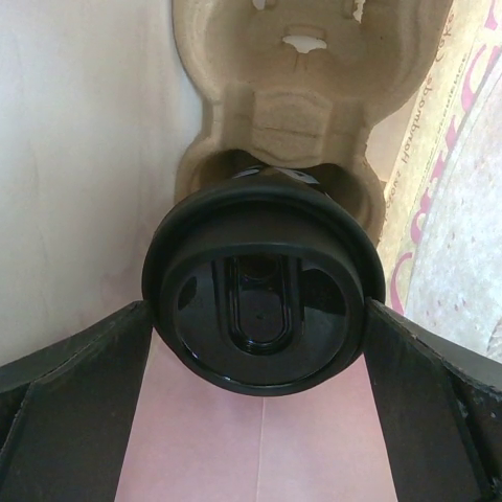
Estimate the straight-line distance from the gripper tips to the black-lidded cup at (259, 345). The fingertips are 0.017 metres from the black-lidded cup at (259, 345).
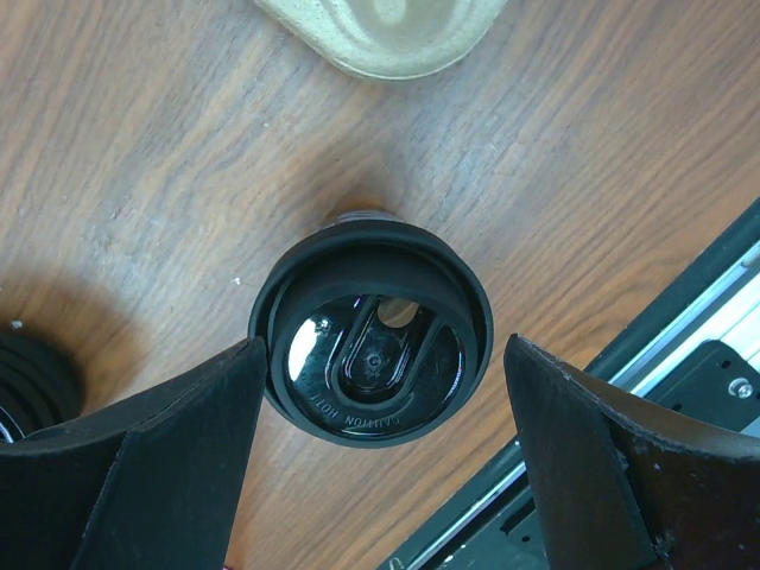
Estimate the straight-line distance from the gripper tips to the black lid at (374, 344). The fingertips are 0.010 metres from the black lid at (374, 344).
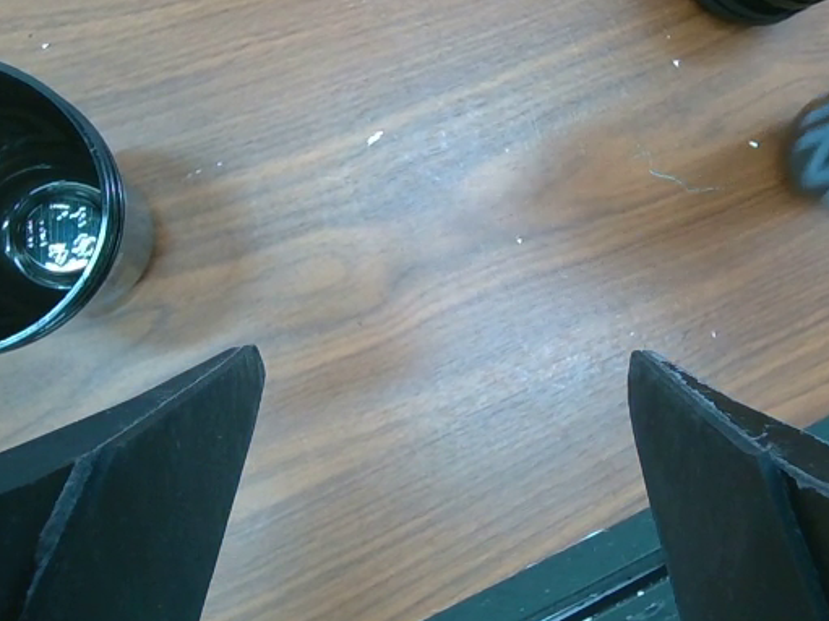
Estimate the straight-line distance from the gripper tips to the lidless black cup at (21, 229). The fingertips are 0.213 metres from the lidless black cup at (21, 229).
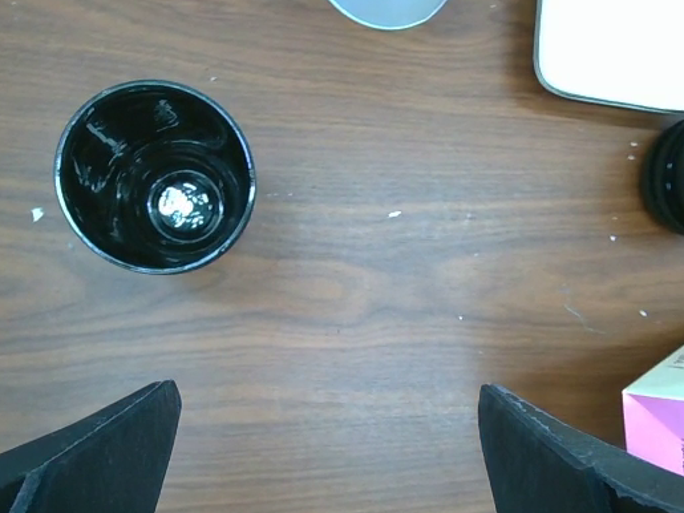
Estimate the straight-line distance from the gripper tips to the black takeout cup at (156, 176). The fingertips are 0.228 metres from the black takeout cup at (156, 176).
